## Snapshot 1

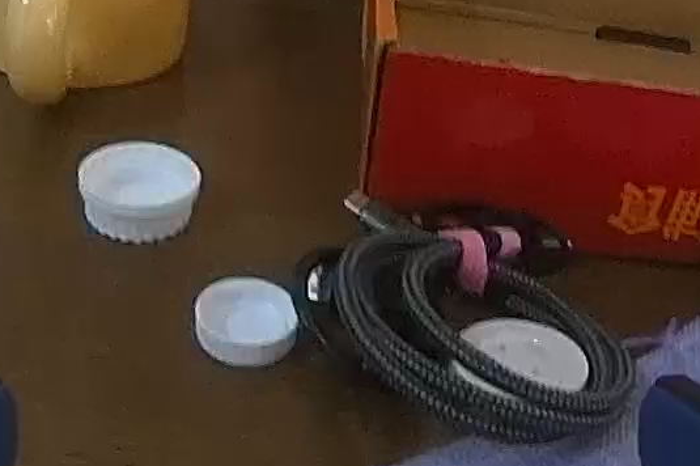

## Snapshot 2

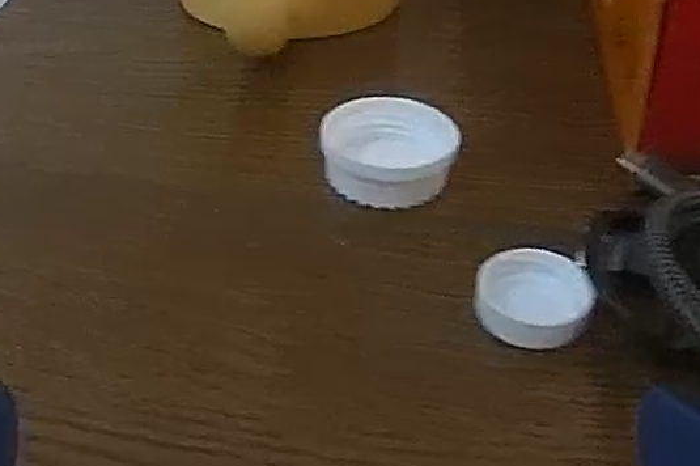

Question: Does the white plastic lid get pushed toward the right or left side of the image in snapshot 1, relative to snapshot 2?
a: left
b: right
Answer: a

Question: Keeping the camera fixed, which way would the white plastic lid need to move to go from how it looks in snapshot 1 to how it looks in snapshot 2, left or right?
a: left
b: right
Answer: b

